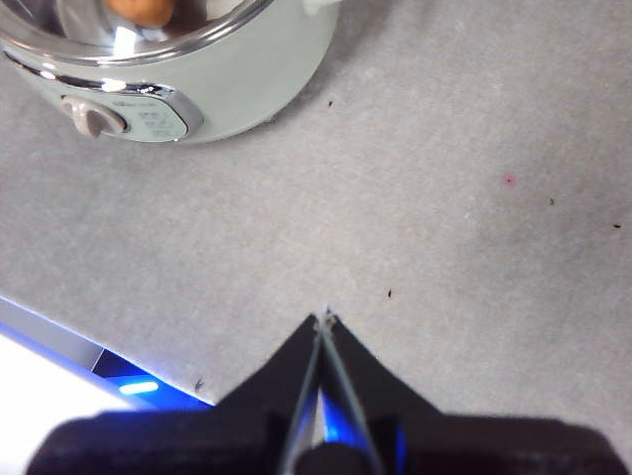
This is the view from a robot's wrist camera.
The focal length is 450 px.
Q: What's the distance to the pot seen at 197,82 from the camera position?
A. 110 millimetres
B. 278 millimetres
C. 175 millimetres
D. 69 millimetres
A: B
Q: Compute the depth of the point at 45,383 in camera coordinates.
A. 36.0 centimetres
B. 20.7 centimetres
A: A
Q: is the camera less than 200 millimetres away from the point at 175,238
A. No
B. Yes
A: A
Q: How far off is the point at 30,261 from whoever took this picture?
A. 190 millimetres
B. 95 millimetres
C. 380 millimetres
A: C
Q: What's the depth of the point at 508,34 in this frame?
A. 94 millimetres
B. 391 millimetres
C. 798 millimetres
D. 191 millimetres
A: B
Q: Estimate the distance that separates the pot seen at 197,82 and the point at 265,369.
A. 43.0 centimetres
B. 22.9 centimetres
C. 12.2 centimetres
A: B
